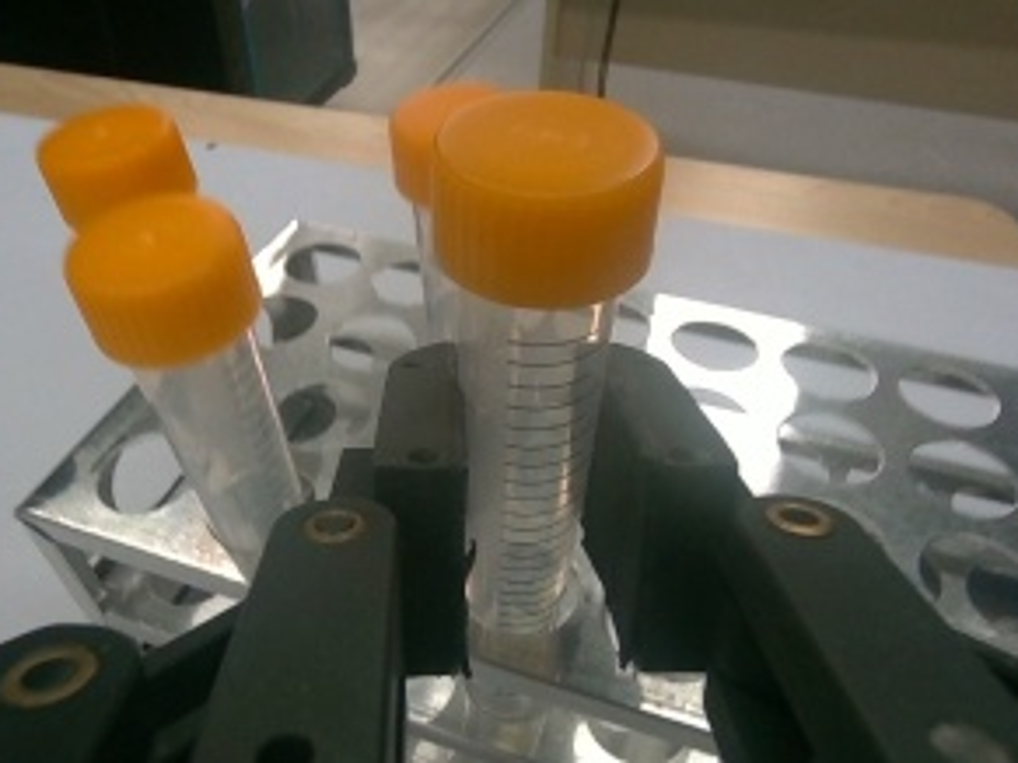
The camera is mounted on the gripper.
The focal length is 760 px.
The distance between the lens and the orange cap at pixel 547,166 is 0.058 metres.
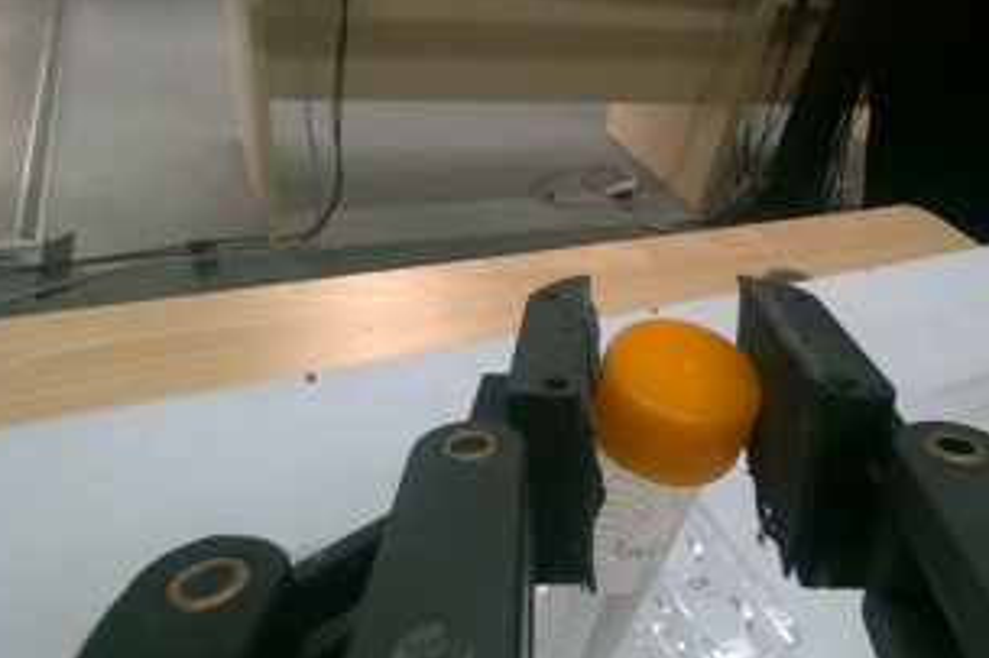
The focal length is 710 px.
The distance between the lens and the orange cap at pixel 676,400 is 0.093 metres.
